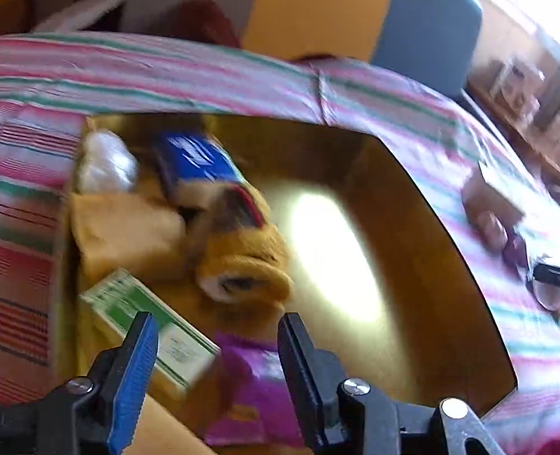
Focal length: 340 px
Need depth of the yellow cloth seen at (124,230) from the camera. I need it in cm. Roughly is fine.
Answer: 19
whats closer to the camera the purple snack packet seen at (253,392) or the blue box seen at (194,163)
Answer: purple snack packet
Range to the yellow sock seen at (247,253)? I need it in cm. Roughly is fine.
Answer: 19
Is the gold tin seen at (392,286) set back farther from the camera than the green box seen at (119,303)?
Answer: yes
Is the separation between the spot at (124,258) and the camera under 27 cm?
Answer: yes
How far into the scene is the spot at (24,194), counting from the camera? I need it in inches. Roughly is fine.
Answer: 9
